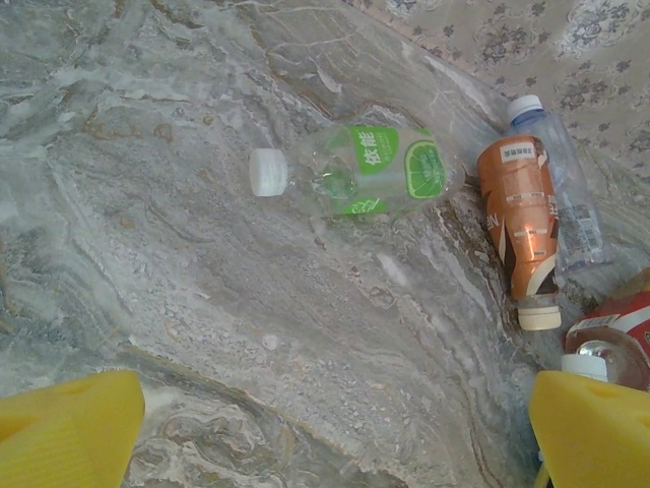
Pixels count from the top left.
### Of the two, point (266, 51) and point (599, 193), which one is farther back?
point (599, 193)

### Guess how far point (100, 53) is from the lens. In inches, please.
11.4

### Relative to the camera, is point (558, 443) nearer than point (298, 150)? (yes/no)
Yes.

### How far is it from point (298, 150) over to point (266, 51), in inches?
4.2

### Can you tell how far point (514, 366) is from the camera, in inches?
13.2

### How far does point (560, 209) lie from the point of view of this shot, in inches?
14.0

